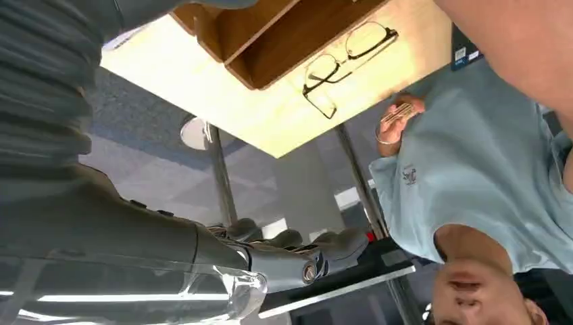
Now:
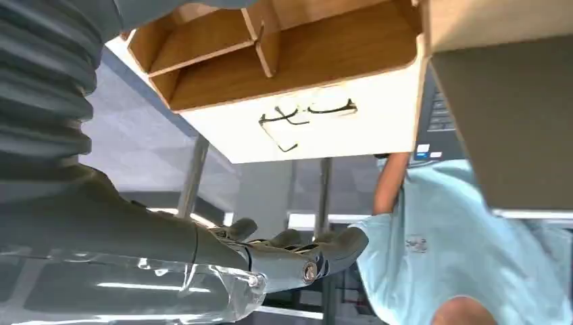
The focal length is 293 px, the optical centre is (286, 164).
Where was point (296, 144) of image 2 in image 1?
[335, 108]
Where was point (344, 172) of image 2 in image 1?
[360, 136]
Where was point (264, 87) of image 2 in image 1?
[357, 10]
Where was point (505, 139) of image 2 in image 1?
out of view
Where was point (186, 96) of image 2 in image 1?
[264, 70]
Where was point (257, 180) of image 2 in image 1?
[293, 174]
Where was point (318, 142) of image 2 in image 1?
[358, 94]
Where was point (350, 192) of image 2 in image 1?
[372, 154]
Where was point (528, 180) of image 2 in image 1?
out of view
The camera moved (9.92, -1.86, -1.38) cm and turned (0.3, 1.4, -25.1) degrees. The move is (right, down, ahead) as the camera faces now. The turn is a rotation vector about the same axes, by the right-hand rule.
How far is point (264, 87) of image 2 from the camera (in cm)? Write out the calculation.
In image 1: (357, 10)
Lens distortion: small
Without the rotation = (357, 10) rotated by (-0.3, -1.4, 25.1) degrees = (407, 56)
Disparity in x = 407 - 264 = 143 px
Pixels from centre = 407 - 286 = 121 px
Depth = (focal length × move right - pixels from centre × move ahead) / disparity = (293 × 9.92 - 121 × (-1.38)) / 143 = (2906.56 - (-166.98)) / 143 = 3073.54 / 143 = 21.5 cm
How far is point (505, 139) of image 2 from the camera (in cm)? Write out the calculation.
In image 1: out of view, so can't triangulate
Depth by eye ≈ 18.0 cm
